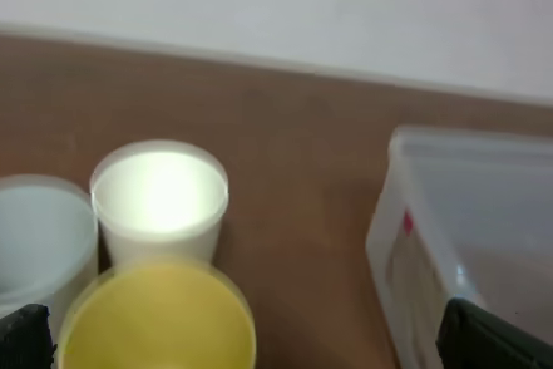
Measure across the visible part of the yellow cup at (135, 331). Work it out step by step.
Actual size ≈ 7.8 cm
Edges: (62, 331), (253, 331)
Size in pixels = 253 - 62 = 191 px
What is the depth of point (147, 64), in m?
0.540
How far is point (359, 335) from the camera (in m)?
0.261
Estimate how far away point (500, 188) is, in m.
0.293
